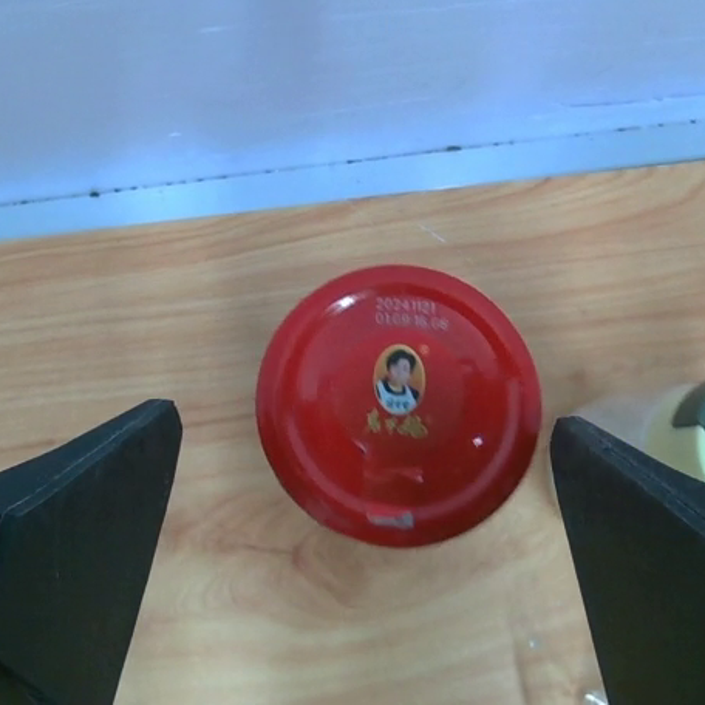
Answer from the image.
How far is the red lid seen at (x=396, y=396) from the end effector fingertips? 10 millimeters
